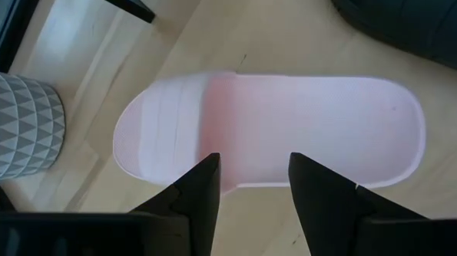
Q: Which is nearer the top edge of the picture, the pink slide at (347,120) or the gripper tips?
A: The pink slide at (347,120)
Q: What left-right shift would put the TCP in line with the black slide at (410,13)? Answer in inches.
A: Right: 3.7 in
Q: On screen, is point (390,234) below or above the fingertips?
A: Below
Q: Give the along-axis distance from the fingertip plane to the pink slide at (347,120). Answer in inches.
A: Around 2.5 in
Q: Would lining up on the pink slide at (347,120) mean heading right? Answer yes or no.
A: Yes
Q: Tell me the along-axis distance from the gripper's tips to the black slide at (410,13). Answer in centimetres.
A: Around 5.6 cm
